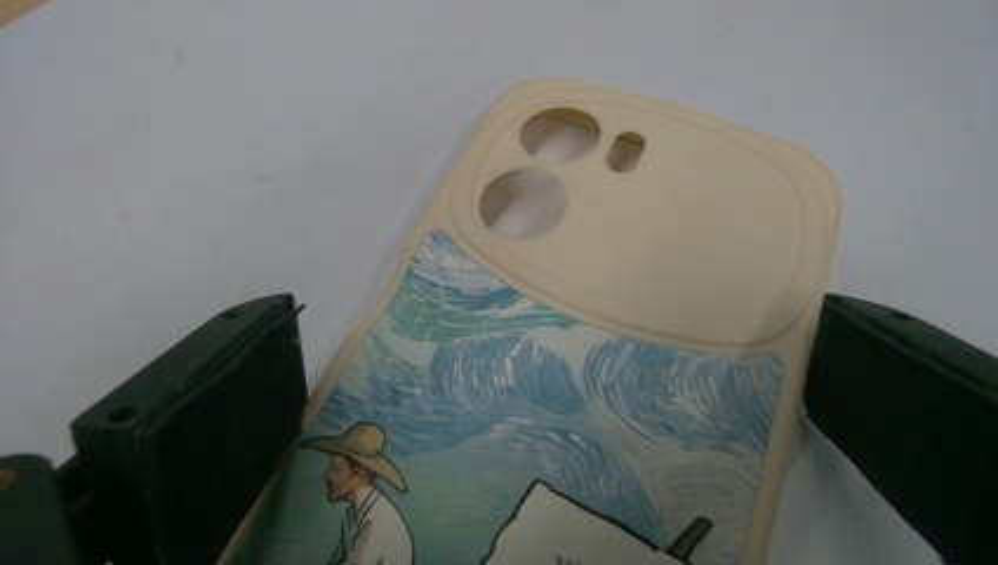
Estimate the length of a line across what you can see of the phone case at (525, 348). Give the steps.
Physical size ≈ 8.0 cm
Edge pixels: (372, 313), (798, 411)
Size in pixels = √((798 - 372)² + (411 - 313)²) = 437 px
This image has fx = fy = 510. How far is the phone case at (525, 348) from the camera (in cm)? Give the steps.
Distance from the camera = focal length · physical size / size in pixels = 510 · 8.0 / 437 = 9.3 cm
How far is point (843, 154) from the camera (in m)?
0.12
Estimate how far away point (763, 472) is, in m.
0.08
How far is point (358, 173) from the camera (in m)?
0.13
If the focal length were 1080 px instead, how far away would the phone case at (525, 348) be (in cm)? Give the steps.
Distance from the camera = focal length · physical size / size in pixels = 1080 · 8.0 / 437 = 19.8 cm
